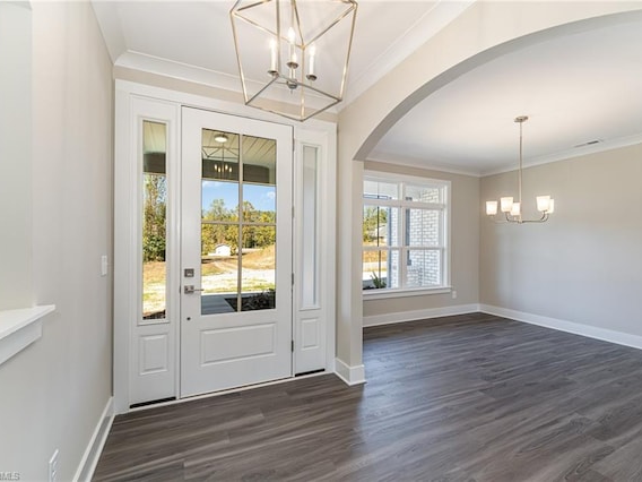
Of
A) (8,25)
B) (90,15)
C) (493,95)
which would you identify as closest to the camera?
(8,25)

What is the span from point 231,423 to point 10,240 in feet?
6.10

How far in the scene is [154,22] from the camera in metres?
2.11

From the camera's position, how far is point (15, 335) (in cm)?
97

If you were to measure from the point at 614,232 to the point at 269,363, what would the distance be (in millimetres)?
4890

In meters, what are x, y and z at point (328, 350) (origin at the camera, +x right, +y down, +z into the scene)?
(0.08, 1.12, 3.14)

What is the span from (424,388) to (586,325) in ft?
10.9

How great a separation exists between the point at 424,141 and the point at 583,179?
8.27ft

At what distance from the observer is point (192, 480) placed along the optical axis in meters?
1.76

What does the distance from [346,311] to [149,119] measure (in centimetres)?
241

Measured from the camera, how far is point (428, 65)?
206 centimetres

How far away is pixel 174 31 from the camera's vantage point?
2198mm

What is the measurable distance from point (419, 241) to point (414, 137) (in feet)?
6.95

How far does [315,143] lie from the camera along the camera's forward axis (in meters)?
3.10

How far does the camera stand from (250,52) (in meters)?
2.42

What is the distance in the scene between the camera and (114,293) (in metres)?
2.41

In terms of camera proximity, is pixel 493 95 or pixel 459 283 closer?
pixel 493 95

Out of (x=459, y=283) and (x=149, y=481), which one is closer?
(x=149, y=481)

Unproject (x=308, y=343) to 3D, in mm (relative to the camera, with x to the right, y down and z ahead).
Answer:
(-123, 1028, 3078)

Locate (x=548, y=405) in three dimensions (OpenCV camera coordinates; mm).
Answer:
(1919, 1382, 2495)

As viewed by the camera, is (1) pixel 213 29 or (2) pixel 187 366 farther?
(2) pixel 187 366

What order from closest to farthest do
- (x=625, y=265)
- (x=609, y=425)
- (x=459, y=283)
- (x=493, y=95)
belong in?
(x=609, y=425) < (x=493, y=95) < (x=625, y=265) < (x=459, y=283)

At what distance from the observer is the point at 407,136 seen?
407cm
